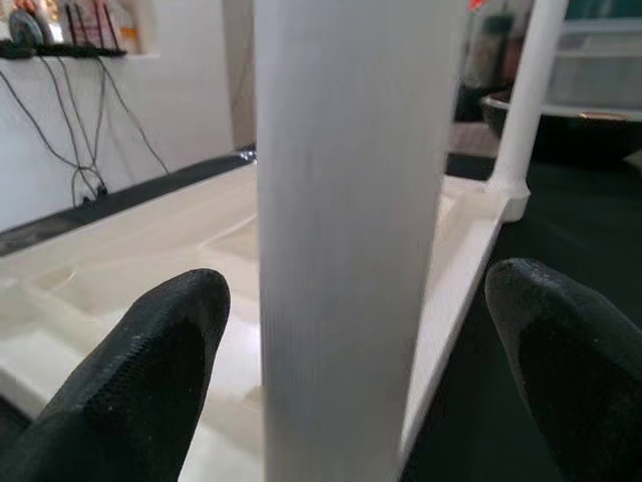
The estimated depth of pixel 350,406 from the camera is 8 cm.
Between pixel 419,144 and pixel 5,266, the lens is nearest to pixel 419,144.
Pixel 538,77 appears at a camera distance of 42 cm.
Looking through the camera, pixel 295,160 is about 7 cm away.
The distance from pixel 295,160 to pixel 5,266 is 30 cm.
